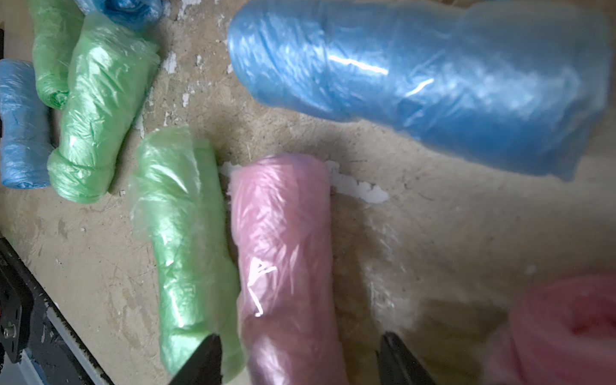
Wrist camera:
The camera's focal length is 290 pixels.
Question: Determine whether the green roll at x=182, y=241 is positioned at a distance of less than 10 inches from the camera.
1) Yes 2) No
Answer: 1)

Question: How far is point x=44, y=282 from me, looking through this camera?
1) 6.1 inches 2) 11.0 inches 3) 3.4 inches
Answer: 2)

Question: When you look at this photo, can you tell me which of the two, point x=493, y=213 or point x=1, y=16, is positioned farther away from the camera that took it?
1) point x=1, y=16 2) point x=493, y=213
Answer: 1)

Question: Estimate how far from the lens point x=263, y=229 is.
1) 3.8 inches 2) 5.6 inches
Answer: 1)

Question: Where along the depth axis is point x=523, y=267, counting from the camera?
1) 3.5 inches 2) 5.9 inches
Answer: 1)

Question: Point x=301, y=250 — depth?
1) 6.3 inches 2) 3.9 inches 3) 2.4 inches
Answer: 2)

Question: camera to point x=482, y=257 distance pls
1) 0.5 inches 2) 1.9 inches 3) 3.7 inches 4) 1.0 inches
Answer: 3)

